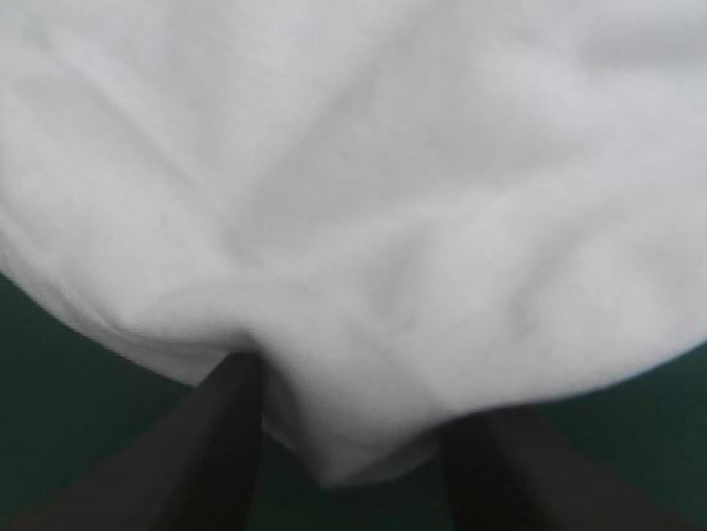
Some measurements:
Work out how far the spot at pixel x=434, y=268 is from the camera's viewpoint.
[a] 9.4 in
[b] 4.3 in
b
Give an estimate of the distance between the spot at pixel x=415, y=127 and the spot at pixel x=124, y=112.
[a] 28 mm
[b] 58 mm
b
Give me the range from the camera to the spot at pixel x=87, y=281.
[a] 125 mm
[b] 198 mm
a
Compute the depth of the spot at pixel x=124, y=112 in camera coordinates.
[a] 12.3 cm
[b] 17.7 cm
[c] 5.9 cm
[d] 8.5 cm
a
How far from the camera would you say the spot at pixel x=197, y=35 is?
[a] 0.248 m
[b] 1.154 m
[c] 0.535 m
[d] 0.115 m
d
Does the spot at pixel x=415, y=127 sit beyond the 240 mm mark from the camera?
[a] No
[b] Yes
a
